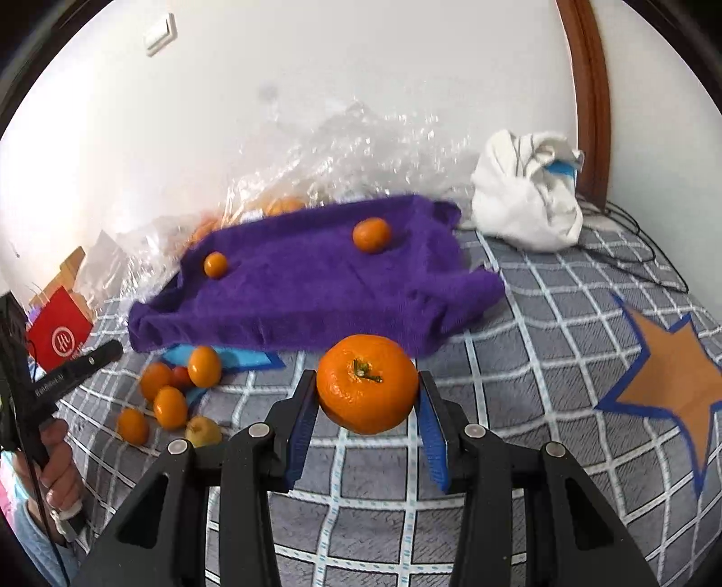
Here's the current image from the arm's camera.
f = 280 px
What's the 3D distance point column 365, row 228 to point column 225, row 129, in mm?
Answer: 397 mm
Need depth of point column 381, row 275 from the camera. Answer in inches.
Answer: 10.5 in
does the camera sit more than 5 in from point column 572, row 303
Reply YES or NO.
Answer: YES
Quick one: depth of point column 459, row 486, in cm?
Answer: 6.1 cm
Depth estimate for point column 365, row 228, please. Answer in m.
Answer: 0.287 m
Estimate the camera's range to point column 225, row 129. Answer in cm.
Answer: 40.8 cm
